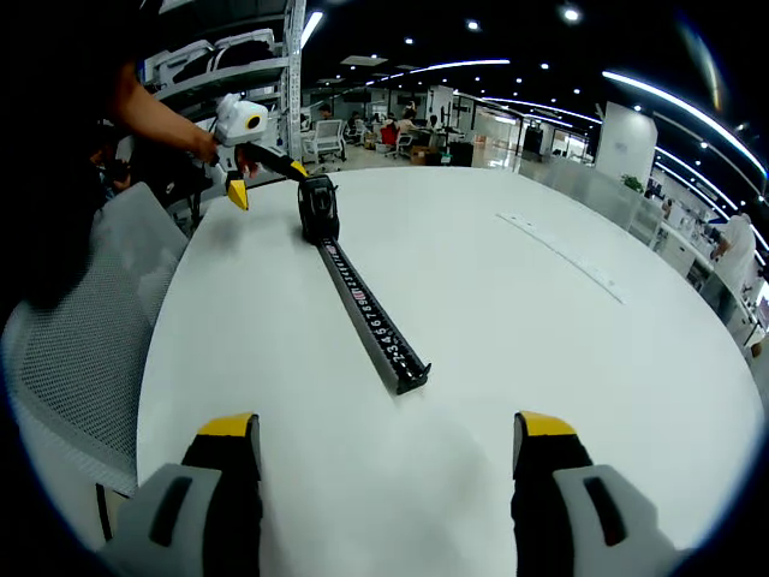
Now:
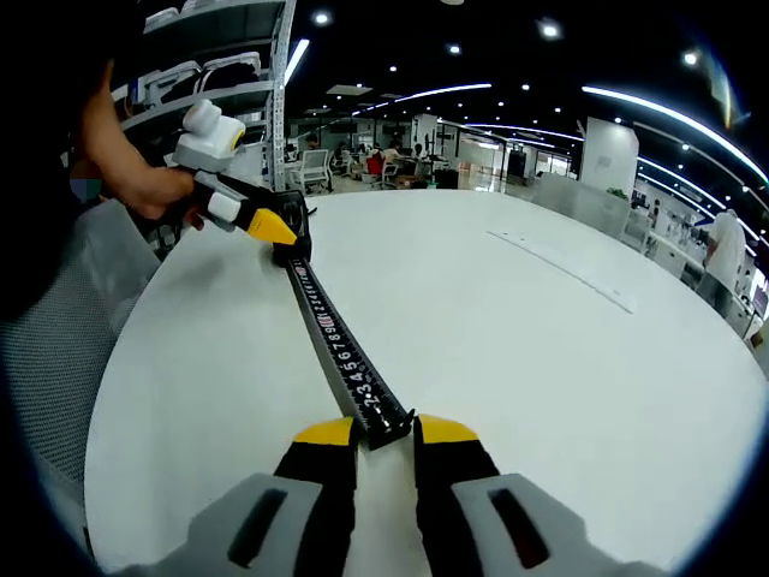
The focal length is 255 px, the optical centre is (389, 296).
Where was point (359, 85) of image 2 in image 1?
[374, 56]
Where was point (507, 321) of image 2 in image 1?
[508, 301]
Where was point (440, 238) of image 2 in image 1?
[454, 220]
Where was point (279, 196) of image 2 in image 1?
[309, 181]
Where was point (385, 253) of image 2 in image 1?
[404, 232]
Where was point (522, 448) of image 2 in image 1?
[510, 405]
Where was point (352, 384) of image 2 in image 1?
[383, 345]
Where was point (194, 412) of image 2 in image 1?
[245, 374]
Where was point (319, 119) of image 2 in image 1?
[331, 89]
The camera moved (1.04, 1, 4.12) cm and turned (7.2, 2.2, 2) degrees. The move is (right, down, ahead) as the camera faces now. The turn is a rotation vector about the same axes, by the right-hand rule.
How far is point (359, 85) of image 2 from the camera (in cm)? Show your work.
In image 1: (374, 56)
Lens distortion: too large to triangulate
Depth by eye ≈ 393.3 cm
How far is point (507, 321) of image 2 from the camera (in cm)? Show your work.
In image 1: (508, 301)
Lens distortion: too large to triangulate
Depth by eye ≈ 21.8 cm
